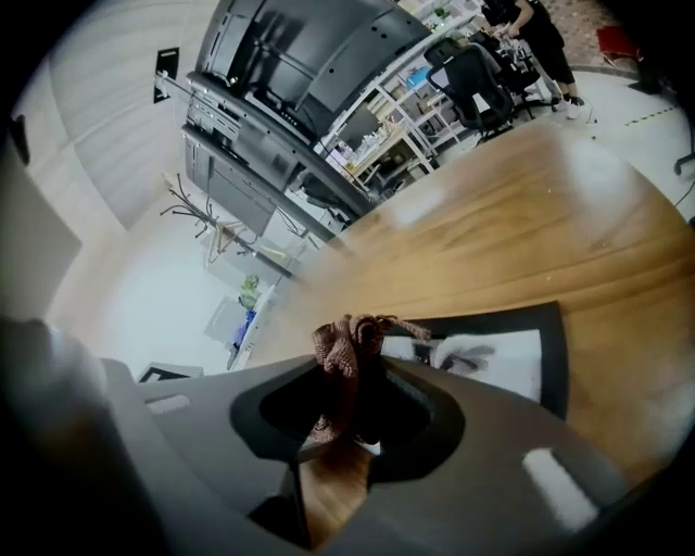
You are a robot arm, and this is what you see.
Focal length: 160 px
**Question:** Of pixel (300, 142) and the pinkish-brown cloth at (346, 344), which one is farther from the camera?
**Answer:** Pixel (300, 142).

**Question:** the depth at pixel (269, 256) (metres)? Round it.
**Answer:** 1.03 metres.

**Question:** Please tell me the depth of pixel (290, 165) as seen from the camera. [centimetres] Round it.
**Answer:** 49 centimetres.

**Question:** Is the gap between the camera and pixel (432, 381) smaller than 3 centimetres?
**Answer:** No.

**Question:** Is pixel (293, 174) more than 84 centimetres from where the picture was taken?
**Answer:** No.

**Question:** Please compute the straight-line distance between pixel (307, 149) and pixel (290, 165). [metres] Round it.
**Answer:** 0.16 metres.

